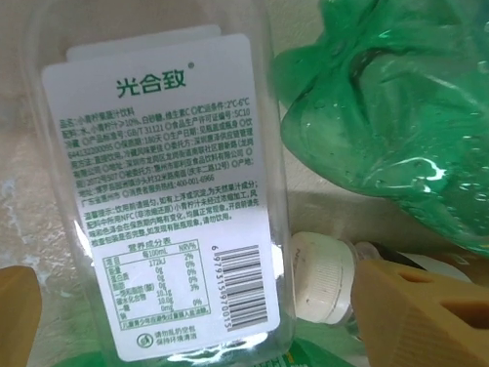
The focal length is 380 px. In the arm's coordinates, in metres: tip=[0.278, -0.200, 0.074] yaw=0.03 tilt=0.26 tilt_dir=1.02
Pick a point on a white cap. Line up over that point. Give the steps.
White cap: pixel (322, 275)
Spot straight below the gripper: (184, 246)
Offset right in the image ~ 0.050 m
Offset up in the image ~ -0.023 m
Image right, in the arm's axes = (cos(yaw), sin(yaw)) = (cos(0.03), sin(0.03)) = (1.000, 0.030)
Image up, in the arm's axes = (-sin(yaw), cos(yaw)) = (-0.030, 1.000)
Move = offset right * image right + offset up * image up = 0.050 * (1.000, 0.030) + (-0.023) * (-0.030, 1.000) = (0.051, -0.021) m
Target = tip + move = (0.278, -0.200) + (0.051, -0.021) = (0.329, -0.221) m
Distance to move = sqrt(0.051**2 + (-0.021)**2) = 0.055 m
Lined up already (within 0.02 m)? 0.055 >= 0.02, so no
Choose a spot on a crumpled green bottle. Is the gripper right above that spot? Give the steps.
Crumpled green bottle: pixel (388, 104)
Spot straight below the gripper: (184, 246)
Offset right in the image ~ 0.045 m
Offset up in the image ~ 0.043 m
Image right, in the arm's axes = (cos(yaw), sin(yaw)) = (cos(0.03), sin(0.03)) = (1.000, 0.030)
Image up, in the arm's axes = (-sin(yaw), cos(yaw)) = (-0.030, 1.000)
Move = offset right * image right + offset up * image up = 0.045 * (1.000, 0.030) + 0.043 * (-0.030, 1.000) = (0.044, 0.044) m
Target = tip + move = (0.278, -0.200) + (0.044, 0.044) = (0.322, -0.156) m
Distance to move = sqrt(0.044**2 + 0.044**2) = 0.062 m
Lined up (within 0.02 m)? 0.062 >= 0.02, so no
